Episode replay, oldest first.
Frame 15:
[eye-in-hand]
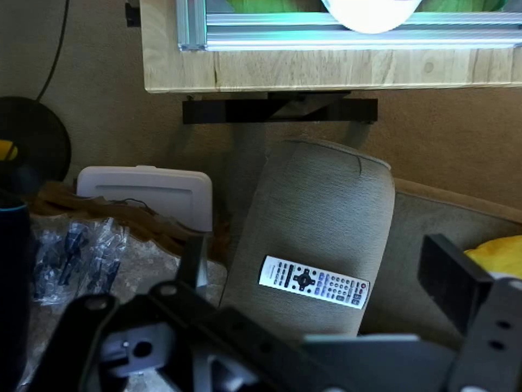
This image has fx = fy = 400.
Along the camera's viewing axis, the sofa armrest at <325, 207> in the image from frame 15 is 70.7cm out.
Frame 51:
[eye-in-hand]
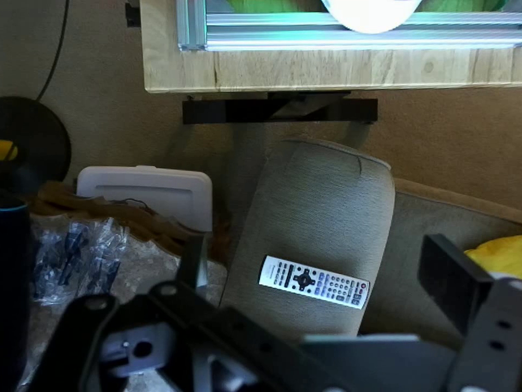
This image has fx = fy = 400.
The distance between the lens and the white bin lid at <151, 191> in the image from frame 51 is 126.8cm.
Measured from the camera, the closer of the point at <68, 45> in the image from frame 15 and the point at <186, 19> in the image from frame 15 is the point at <186, 19> in the image from frame 15.
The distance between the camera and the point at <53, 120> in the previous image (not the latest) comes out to 135.5cm.
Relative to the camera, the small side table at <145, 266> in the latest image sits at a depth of 84.1cm.
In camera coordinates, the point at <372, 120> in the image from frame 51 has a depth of 137.6cm.
